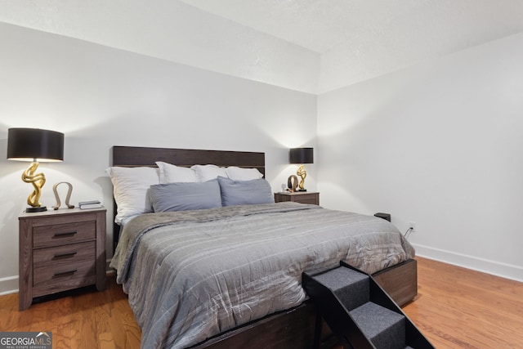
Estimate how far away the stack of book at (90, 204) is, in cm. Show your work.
Endpoints: (78, 206), (101, 204)
True size ≈ 20.9 cm
Size in the image = √((101 − 78)² + (206 − 204)²) = 23 px
Focal length ≈ 250 px
Distance from the camera = focal length × true size ÷ size in the image = 250 × 20.9 ÷ 23 = 227.2 cm
